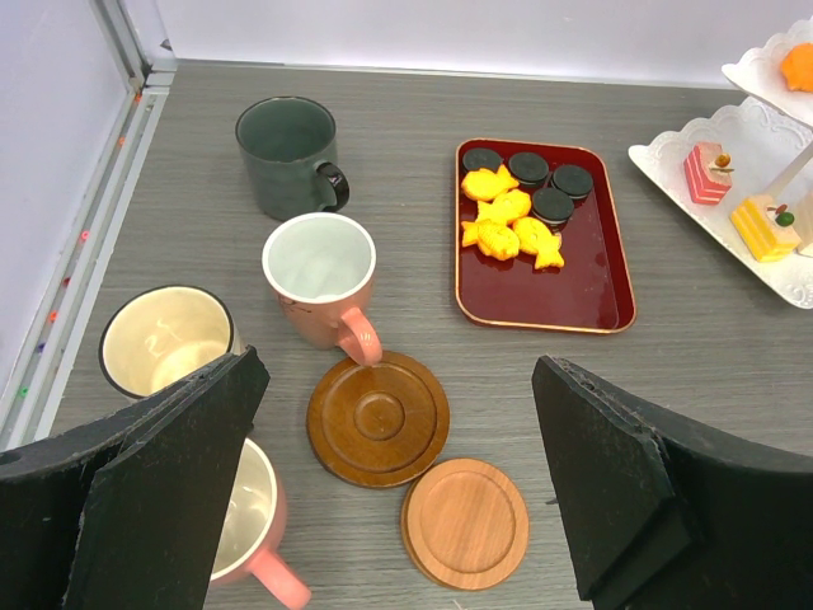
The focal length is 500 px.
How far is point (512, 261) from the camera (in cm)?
49.4
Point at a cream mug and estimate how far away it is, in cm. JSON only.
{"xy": [168, 331], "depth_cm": 37.8}
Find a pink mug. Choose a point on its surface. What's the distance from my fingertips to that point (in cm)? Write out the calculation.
Where the fingertips would meet: at (396, 369), depth: about 14.9 cm
Pink mug: at (320, 253), depth: about 40.6 cm
Forward = object depth - fingertip depth = 40.6 - 14.9 = 25.7 cm
Right of the fingertips: about -6.7 cm
Down from the fingertips: about -6.2 cm
Distance = sqrt(forward^2 + right^2 + down^2) = sqrt(25.7^2 + (-6.7)^2 + (-6.2)^2) = 27.3 cm
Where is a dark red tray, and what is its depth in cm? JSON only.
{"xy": [579, 298], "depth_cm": 47.6}
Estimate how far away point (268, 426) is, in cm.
39.5
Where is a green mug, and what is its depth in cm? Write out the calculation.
Location: (286, 134)
Edges: (246, 167), (336, 147)
Span in pixels = sqrt((336 - 246)^2 + (167 - 147)^2) = 92 px
Actual span: about 8.2 cm
Distance from the camera = focal length * actual span / span in pixels = 500 * 8.2 / 92 = 44.6 cm
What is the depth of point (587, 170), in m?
0.560
